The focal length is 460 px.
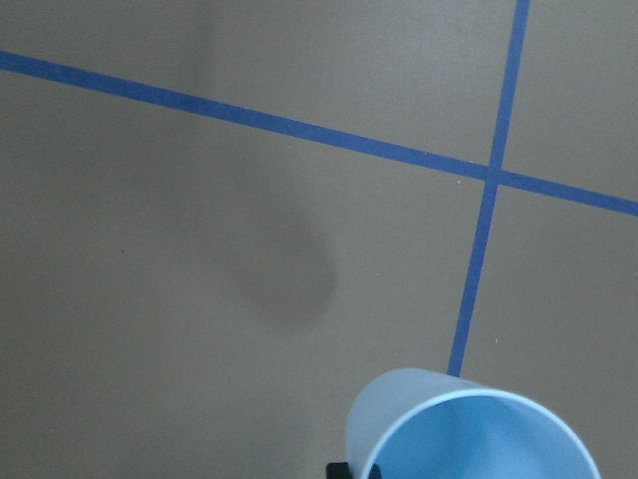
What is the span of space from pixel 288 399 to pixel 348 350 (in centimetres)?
5.0

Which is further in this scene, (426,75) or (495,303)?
(495,303)

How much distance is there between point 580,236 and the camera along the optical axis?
1.096ft

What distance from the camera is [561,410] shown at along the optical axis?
1.120 ft

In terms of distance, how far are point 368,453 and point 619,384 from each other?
27.5 centimetres

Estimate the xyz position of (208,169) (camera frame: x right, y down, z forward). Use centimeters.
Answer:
(-6.7, -4.4, 28.1)

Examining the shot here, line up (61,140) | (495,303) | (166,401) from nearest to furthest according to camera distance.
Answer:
(61,140) < (166,401) < (495,303)

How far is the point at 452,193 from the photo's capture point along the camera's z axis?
0.312 metres

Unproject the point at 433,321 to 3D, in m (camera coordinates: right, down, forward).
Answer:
(0.078, 0.055, 0.316)

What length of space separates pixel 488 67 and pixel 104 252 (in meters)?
0.274

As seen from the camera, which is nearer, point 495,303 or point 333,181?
point 333,181

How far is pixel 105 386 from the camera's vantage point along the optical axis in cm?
27.7

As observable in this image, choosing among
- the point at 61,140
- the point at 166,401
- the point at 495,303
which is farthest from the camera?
the point at 495,303

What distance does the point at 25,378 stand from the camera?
0.879 feet

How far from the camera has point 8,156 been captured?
258 millimetres

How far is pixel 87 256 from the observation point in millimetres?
270

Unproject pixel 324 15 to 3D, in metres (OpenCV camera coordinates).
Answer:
(0.003, -0.141, 0.288)

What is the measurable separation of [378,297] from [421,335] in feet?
0.135

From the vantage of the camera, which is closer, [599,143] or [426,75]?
[426,75]

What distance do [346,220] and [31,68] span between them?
0.201m

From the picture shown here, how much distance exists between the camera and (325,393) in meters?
0.304

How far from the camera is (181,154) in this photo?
27.7 centimetres

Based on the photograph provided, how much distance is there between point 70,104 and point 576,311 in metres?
0.362
